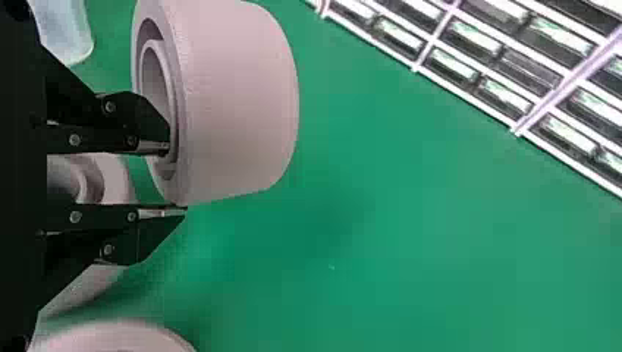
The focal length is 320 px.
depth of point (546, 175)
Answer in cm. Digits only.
39.8

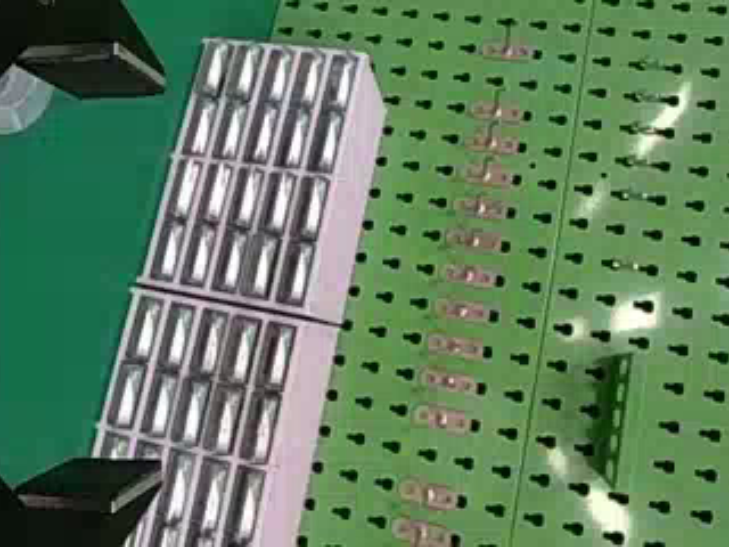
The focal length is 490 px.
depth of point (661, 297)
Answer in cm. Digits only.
62.6

